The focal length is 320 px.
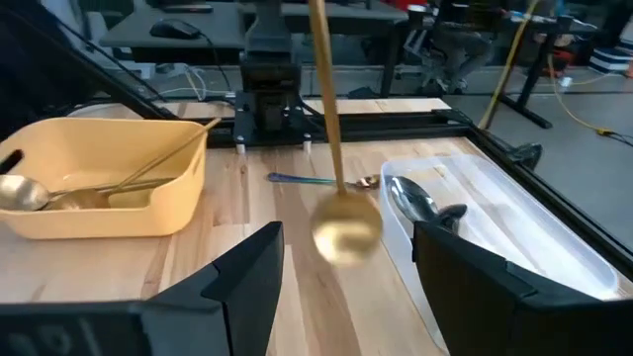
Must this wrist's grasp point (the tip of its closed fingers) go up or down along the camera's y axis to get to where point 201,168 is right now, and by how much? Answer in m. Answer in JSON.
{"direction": "up", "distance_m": 0.030}

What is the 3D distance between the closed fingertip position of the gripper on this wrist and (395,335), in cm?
22.0

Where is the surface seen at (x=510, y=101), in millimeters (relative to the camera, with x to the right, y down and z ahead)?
(1835, -745, 3110)

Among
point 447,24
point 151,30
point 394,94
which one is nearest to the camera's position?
point 151,30

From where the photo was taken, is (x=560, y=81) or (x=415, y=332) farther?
(x=560, y=81)

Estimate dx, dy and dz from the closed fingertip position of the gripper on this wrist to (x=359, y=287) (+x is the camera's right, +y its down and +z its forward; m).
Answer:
(0.026, 0.092, 0.214)

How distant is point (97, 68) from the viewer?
414 mm

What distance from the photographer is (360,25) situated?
0.874m

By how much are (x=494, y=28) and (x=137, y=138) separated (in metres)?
2.325

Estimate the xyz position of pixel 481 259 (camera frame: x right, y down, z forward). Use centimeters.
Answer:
(3.7, 1.9, 7.5)

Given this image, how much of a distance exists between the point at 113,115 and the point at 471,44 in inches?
122.67

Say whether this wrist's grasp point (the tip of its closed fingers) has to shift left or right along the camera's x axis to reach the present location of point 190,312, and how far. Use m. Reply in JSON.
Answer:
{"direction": "left", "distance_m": 0.029}

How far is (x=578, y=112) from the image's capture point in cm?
307.9

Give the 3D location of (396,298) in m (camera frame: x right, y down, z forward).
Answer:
(0.072, 0.119, 0.316)

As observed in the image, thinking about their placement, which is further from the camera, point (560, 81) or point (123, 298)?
point (560, 81)

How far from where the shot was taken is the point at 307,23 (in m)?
0.839

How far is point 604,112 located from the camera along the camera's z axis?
3121mm

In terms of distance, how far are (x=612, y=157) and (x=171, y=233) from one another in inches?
122.71

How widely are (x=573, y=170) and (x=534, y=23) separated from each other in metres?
1.063

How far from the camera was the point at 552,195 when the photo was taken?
449mm

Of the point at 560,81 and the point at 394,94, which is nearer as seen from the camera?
the point at 394,94

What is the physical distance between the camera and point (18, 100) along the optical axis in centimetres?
43.1

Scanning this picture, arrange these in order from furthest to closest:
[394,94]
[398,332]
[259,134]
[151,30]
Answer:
[394,94] → [151,30] → [259,134] → [398,332]

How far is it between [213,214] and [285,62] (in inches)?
9.07

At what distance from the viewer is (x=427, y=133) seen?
23.29 inches

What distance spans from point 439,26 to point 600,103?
99.23 inches

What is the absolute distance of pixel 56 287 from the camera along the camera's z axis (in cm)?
30.0
